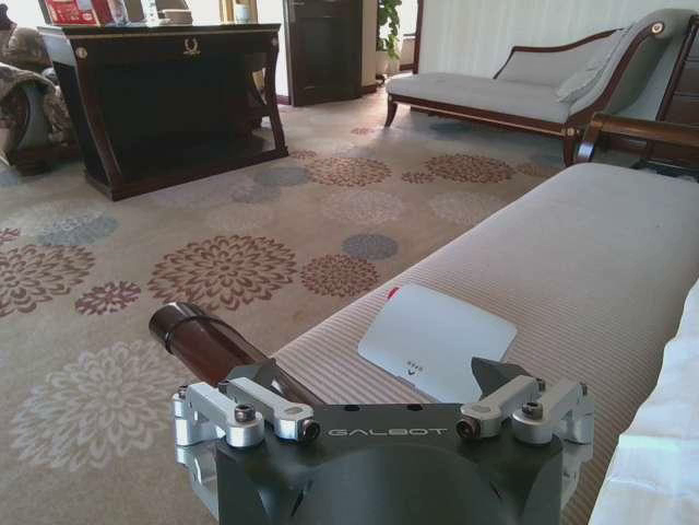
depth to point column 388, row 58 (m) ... 5.15
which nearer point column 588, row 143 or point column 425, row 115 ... point column 588, row 143
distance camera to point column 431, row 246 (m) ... 1.85
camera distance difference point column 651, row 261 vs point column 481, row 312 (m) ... 0.27
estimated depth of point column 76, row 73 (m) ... 1.84
